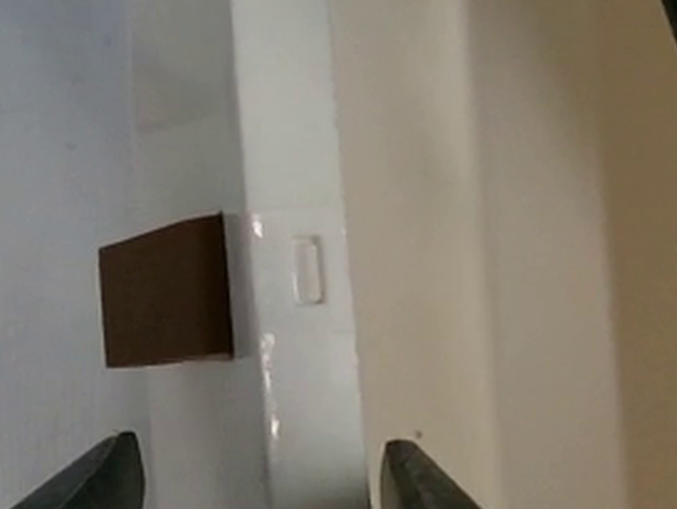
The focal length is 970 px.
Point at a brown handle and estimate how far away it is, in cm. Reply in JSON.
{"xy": [169, 295], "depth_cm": 14.1}
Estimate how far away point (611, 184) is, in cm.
21.6
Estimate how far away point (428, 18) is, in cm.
20.8
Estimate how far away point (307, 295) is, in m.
0.125
